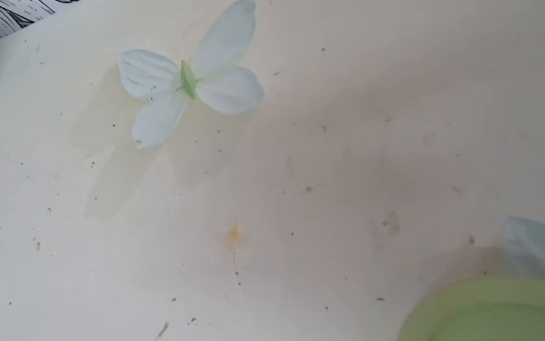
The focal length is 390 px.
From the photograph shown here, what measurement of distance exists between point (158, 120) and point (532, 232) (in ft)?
0.633

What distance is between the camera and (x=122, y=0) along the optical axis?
300mm

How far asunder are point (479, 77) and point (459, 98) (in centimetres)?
1.3

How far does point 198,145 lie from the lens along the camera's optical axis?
23.3 cm

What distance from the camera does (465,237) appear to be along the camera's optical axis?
0.184 m

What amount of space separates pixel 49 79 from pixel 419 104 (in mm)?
265

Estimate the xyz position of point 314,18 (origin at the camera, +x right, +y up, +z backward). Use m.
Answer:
(0.022, 0.083, -0.245)

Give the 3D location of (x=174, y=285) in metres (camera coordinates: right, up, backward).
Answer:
(-0.053, -0.058, -0.204)

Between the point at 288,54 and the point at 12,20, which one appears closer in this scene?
the point at 288,54

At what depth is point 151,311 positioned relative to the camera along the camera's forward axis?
0.202 meters

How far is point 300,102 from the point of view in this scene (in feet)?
0.745

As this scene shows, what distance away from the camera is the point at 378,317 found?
0.588 ft

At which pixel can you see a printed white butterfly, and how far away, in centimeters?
[191,78], 25.3 centimeters

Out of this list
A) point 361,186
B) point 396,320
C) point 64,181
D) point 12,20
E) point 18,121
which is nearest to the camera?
point 396,320

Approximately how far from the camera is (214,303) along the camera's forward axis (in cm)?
19.6

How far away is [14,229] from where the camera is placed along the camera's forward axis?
24.4 cm

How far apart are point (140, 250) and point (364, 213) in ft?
0.395

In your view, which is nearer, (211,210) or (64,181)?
(211,210)
